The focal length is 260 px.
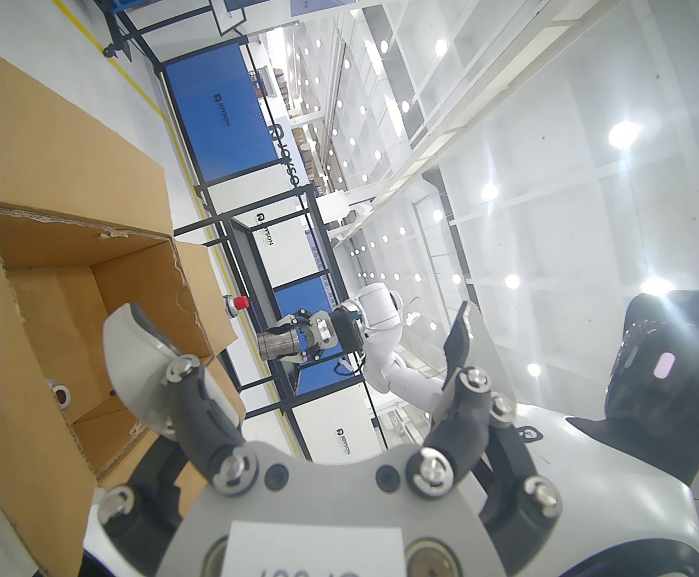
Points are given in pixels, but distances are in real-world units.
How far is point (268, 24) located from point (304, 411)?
187.17 inches

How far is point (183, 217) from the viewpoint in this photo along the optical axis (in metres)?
2.486

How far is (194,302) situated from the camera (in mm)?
470

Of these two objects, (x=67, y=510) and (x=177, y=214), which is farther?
(x=177, y=214)

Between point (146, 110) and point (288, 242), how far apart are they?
1865 millimetres

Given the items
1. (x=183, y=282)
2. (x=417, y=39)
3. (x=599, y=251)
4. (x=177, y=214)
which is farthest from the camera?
(x=417, y=39)

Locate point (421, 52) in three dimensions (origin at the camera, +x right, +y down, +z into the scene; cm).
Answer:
(127.7, -352.2, 361.7)

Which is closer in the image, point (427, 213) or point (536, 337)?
point (536, 337)

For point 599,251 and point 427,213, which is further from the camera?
point 427,213

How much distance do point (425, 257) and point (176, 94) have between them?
15.841 ft

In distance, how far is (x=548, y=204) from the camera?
3360 mm

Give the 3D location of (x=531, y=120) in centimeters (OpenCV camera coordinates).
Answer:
(258.8, -226.4, 323.3)

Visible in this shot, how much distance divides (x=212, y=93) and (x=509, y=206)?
4.367 meters

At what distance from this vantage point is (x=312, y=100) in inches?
214.46

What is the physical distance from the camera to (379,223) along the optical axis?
6379mm

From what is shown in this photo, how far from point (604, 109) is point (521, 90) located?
3.726ft

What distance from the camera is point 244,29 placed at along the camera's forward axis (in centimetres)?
282.6

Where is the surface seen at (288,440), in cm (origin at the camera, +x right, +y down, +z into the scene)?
(-60.1, 194.9, 340.3)

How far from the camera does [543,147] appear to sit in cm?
321.2

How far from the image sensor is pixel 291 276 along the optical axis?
3.245 metres

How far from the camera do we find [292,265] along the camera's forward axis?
3.235 meters

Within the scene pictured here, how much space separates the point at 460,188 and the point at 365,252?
8.432 feet

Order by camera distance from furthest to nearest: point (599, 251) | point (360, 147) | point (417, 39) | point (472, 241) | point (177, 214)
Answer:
point (360, 147) > point (472, 241) > point (417, 39) > point (599, 251) > point (177, 214)
